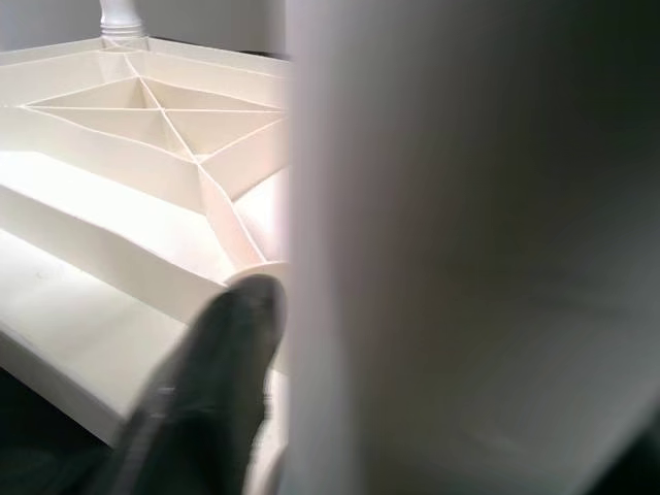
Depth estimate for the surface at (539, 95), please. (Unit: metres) Maybe 0.114 metres.
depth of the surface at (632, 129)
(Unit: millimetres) 111 millimetres.
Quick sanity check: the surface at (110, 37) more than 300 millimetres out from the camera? Yes
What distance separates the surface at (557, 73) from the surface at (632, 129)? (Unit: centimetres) roughly 2.5 centimetres
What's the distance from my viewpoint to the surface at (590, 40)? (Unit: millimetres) Looks like 110 millimetres.
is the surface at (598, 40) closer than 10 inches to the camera Yes
